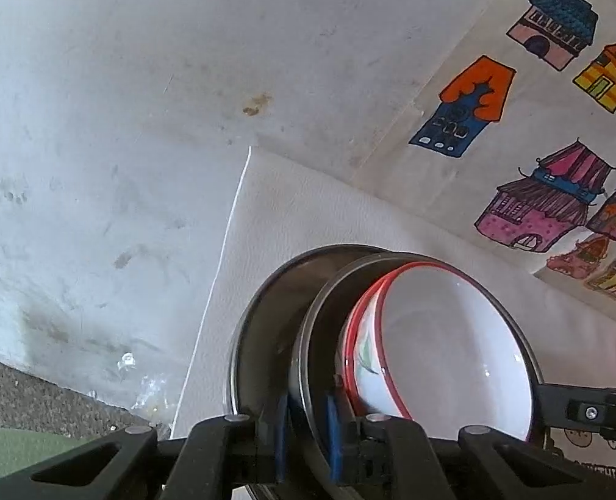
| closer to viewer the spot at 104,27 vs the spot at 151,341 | spot at 104,27 |
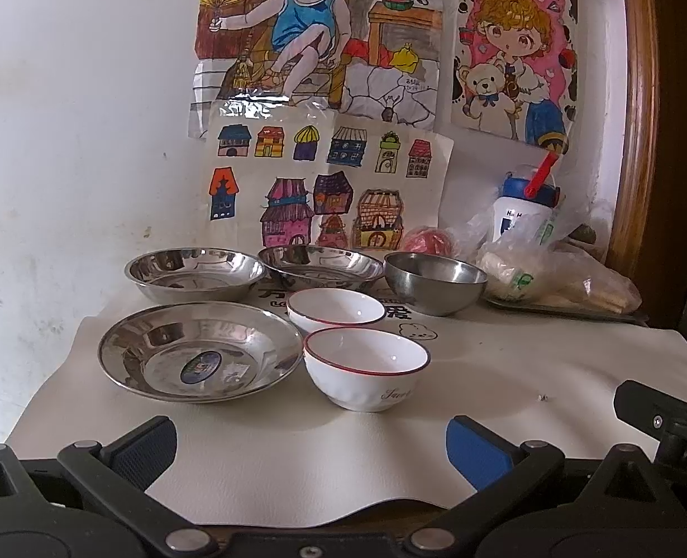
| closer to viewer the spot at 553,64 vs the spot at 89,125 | spot at 89,125 |
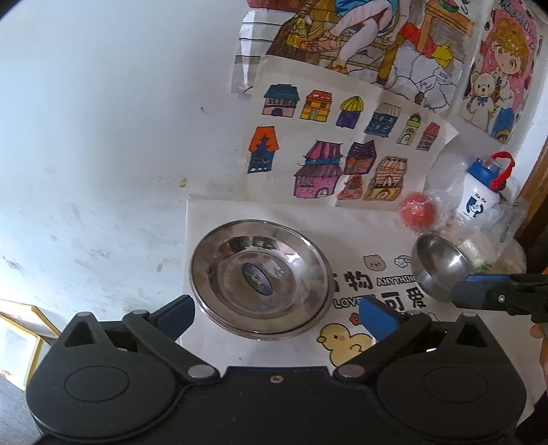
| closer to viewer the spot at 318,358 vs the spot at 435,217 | spot at 318,358 |
